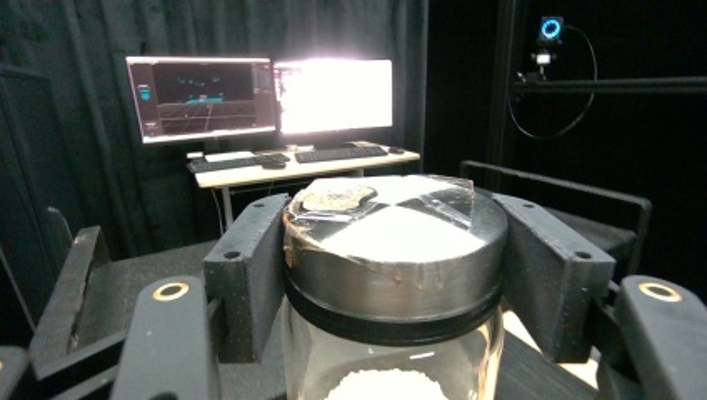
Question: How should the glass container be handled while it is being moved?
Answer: Hold it upright with a firm but gentle grip so the glass doesn't crack or slip.

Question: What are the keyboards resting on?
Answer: The keyboards are on the desk, below the two monitors.

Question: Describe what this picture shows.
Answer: A gripper's dark jaws are around a lidded glass jar with white contents, with a desk holding two lit monitors in front of a dark curtain behind it.

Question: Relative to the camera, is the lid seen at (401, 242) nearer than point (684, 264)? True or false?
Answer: true

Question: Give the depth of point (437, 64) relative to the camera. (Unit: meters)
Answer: 1.39

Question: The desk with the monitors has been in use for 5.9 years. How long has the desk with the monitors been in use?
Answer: It has been in use for 5.9 years.

